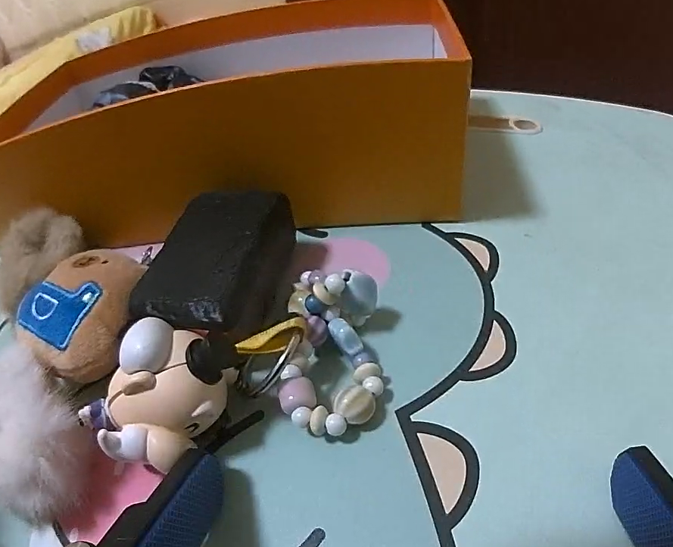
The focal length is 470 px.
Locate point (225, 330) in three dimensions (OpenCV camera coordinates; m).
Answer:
(-0.032, 0.016, 0.133)

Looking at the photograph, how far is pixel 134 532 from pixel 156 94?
0.457 ft

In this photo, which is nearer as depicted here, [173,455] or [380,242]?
[173,455]

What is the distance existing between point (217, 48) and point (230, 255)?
7.06 inches

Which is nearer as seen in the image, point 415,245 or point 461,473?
point 461,473

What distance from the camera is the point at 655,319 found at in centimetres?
13.6

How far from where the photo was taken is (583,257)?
0.164 meters

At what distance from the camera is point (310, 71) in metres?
0.148

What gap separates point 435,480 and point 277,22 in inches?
9.95

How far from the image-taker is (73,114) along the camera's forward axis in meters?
0.265

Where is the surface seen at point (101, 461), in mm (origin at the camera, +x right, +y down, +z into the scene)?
(-78, 57, 127)

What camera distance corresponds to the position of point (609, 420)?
4.51 inches

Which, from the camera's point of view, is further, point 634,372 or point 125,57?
point 125,57

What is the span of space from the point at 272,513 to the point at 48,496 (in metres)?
0.071

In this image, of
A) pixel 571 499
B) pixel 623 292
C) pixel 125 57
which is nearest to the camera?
pixel 571 499

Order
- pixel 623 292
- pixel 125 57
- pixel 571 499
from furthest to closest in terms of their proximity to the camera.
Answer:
pixel 125 57 > pixel 623 292 > pixel 571 499

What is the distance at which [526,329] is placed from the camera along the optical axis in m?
0.143

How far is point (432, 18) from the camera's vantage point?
0.227 m

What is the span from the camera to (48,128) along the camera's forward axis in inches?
6.16

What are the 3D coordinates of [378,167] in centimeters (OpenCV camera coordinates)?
(1.5, -4.0, 17.3)

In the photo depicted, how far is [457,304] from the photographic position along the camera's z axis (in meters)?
0.155

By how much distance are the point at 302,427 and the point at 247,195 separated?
0.086 meters

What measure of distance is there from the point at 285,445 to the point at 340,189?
3.94 inches
